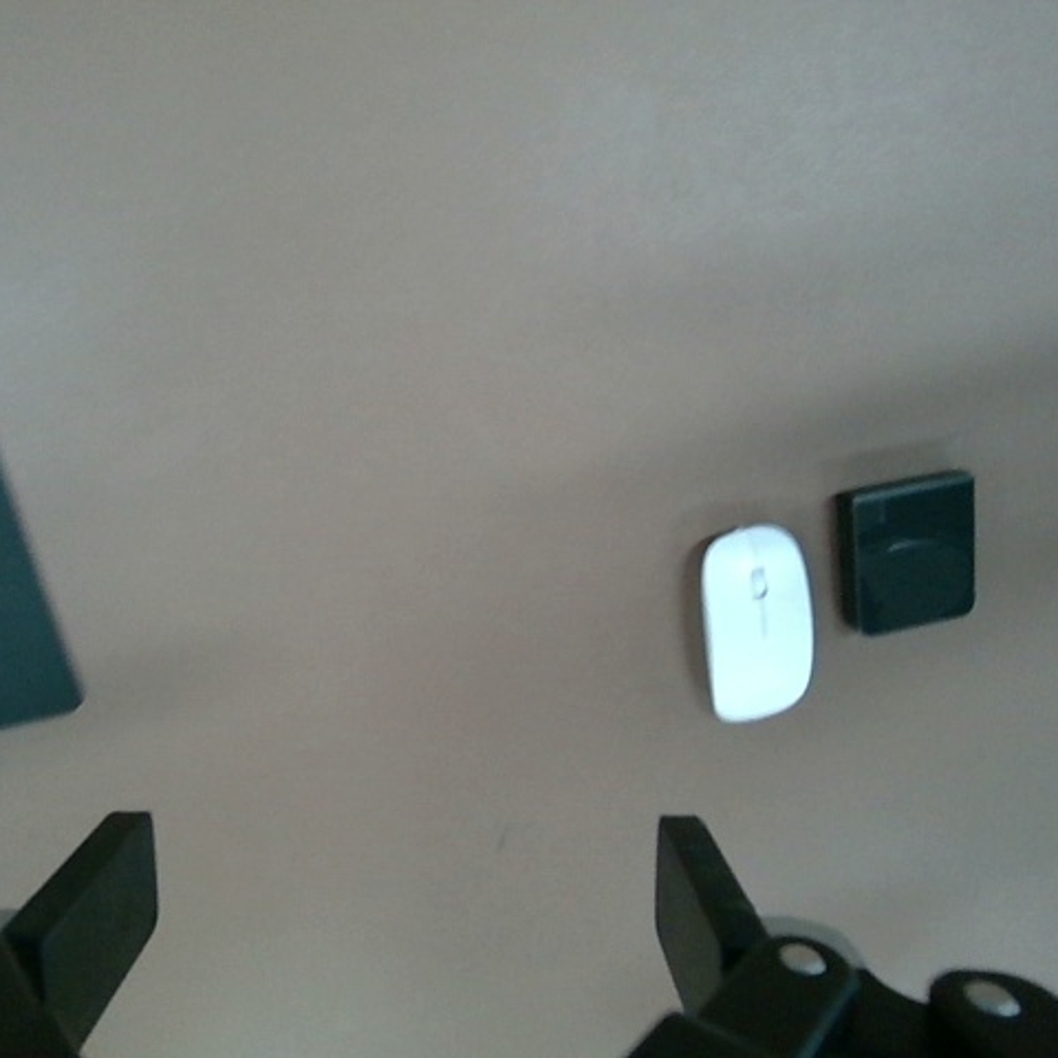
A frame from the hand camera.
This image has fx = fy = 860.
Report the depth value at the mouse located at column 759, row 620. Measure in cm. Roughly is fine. 46 centimeters.
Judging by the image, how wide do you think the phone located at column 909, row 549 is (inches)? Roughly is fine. 3 inches.
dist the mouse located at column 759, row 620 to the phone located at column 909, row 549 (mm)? 95 millimeters.
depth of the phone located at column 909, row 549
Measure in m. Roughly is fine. 0.47 meters.
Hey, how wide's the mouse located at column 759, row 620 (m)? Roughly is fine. 0.06 meters.
